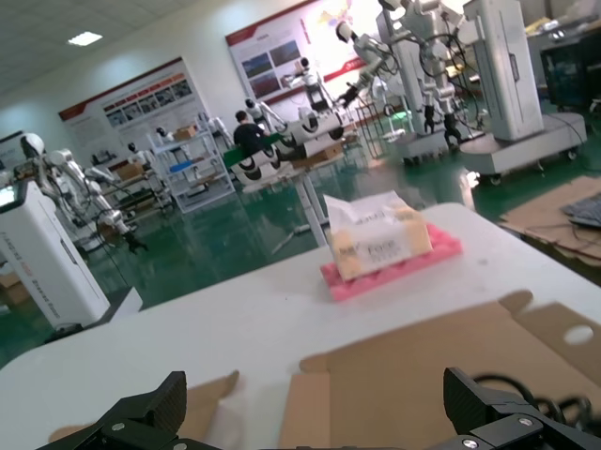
Q1. Would you say point column 333, row 15 or point column 545, row 67 is farther from the camera?
A1. point column 333, row 15

Q2. Which lies at a shorter distance from the camera: point column 441, row 83 or point column 579, row 310?
A2. point column 579, row 310

Q3. Give an estimate of the distance between point column 80, row 28 and point column 545, row 67. Use m.
A3. 5.52m

Q4. How far back from the lens is point column 213, row 48, in m?
A4. 5.53m

Q5. Distance of point column 333, row 15 relative to point column 441, row 83, in m?
A5. 4.02m

